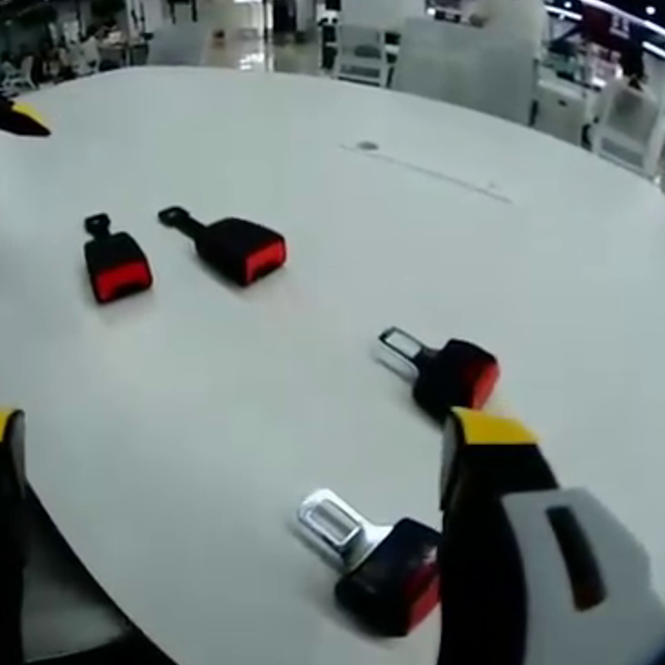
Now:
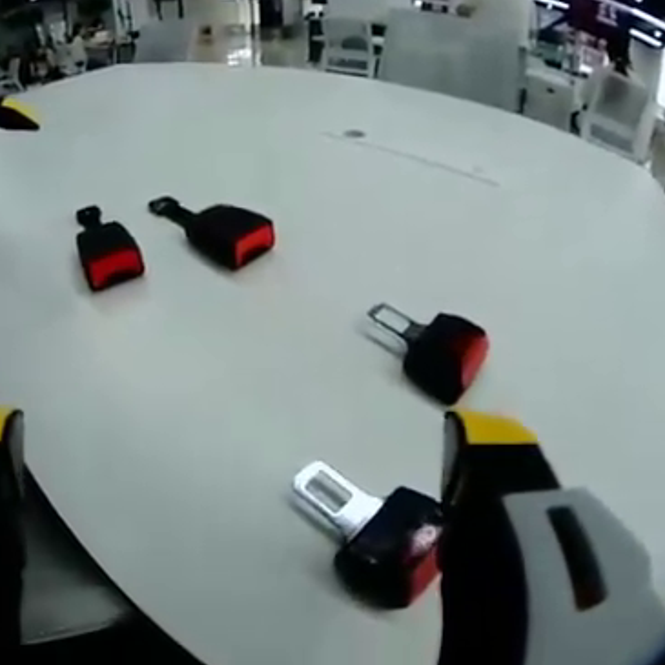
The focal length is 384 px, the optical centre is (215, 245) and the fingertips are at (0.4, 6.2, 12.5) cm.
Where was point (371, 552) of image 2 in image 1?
[373, 582]
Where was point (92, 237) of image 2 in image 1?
[100, 247]
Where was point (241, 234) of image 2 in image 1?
[252, 249]
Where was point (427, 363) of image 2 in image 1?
[437, 390]
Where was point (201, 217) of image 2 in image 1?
[211, 230]
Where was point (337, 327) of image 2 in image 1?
[347, 349]
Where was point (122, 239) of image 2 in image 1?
[131, 251]
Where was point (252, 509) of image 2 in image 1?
[254, 531]
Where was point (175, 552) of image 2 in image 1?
[176, 574]
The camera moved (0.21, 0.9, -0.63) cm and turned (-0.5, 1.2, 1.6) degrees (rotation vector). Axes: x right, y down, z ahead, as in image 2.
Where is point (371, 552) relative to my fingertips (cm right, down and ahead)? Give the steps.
Same point in image 1: (373, 582)
Lens distortion: too large to triangulate
Estimated depth: about 10.8 cm
Right of the camera: about 6.3 cm
Down from the camera: about 12.4 cm
Offset = (right, down, depth) - fingertips = (6.3, 12.4, 10.8) - (0.4, 6.2, 12.5) = (5.9, 6.2, -1.7) cm
Between the fingers? no
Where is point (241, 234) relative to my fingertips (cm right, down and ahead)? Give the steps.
Same point in image 1: (252, 249)
Lens distortion: small
Corrected for the turn = (252, 249) rotated by (0.5, -1.2, -1.6) degrees = (244, 245)
Shift in y = 245 - 234 = 11 px
Pixels from centre = 245 - 245 = 0 px
Depth = (focal length * move down - pixels from centre * move ahead) / shift = (384 * 0.9 - 0 * (-0.63)) / 11 = (345.6 - 0) / 11 = 345.6 / 11 = 31.4 cm
Right of the camera = (x - centre x) * depth / focal length = (241 - 215) * 31.4 / 384 = 2.1 cm
Down from the camera = (y - centre y) * depth / focal length = (234 - 245) * 31.4 / 384 = -0.9 cm
Offset = (right, down, depth) - fingertips = (2.1, -0.9, 31.4) - (0.4, 6.2, 12.5) = (1.7, -7.1, 18.9) cm
Between the fingers? no
